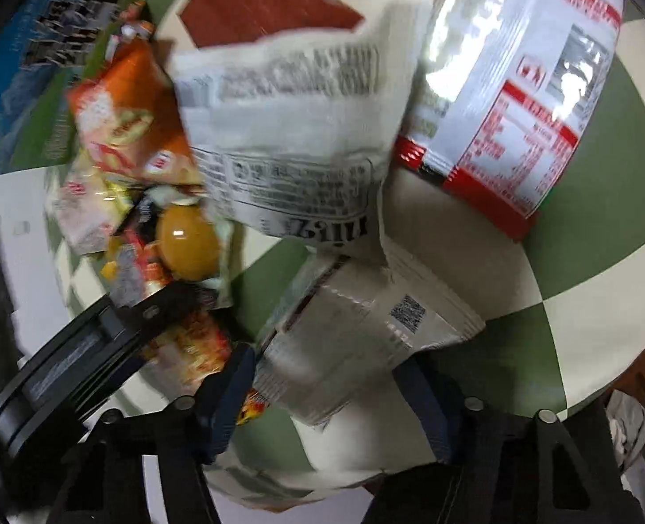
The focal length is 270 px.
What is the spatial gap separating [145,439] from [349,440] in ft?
0.36

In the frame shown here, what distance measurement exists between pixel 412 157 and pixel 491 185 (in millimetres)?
26

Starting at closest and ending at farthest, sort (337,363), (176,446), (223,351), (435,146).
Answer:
(176,446), (435,146), (337,363), (223,351)

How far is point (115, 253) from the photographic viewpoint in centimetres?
13.4

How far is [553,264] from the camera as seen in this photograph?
72 mm

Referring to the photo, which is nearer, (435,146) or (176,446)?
(176,446)

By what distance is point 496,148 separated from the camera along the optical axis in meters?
0.06

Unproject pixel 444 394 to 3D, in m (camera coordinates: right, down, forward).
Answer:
(0.039, 0.042, 0.074)

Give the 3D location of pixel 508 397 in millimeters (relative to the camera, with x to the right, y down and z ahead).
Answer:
(84, 60, 91)

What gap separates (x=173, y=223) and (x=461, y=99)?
112 mm

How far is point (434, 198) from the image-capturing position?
0.08 metres

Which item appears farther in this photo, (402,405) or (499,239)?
(402,405)

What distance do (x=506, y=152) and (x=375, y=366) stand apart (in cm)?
8.3

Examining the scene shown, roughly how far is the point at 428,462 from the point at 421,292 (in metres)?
0.10

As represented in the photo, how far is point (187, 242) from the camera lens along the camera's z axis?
10.2 centimetres

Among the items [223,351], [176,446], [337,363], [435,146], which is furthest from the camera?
[223,351]

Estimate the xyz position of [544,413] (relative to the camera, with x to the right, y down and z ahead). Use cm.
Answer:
(7.4, 4.9, 5.7)

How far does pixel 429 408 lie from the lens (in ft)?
0.25

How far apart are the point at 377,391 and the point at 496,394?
0.06 m

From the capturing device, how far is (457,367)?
0.322ft

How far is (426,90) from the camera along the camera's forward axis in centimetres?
6.5

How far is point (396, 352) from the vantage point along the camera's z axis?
8.5cm

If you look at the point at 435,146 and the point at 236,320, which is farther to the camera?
the point at 236,320
